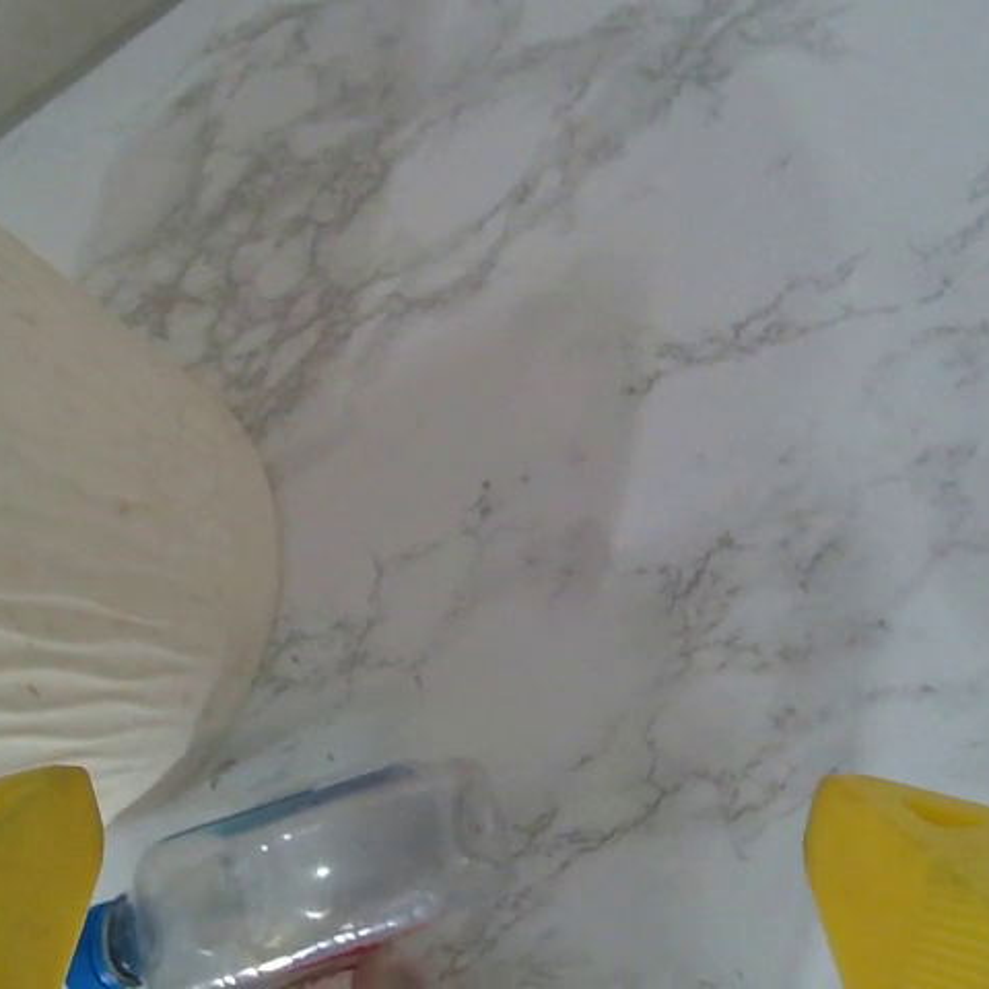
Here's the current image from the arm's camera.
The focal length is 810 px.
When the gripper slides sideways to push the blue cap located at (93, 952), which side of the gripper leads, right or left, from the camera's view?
left

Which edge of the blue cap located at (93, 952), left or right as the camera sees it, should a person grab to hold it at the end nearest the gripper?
right

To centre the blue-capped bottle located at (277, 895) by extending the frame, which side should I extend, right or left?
left

